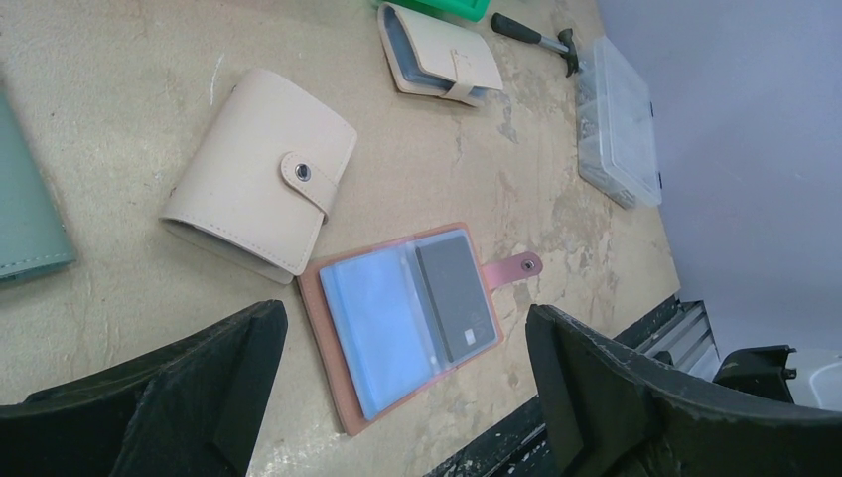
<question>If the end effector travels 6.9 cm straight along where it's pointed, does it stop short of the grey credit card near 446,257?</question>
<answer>Yes.</answer>
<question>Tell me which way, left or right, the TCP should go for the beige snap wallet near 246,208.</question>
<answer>Left.</answer>
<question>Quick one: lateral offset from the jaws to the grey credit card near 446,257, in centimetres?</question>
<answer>Right: 2.2 cm.</answer>
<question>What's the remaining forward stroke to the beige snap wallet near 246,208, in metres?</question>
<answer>0.075 m.</answer>
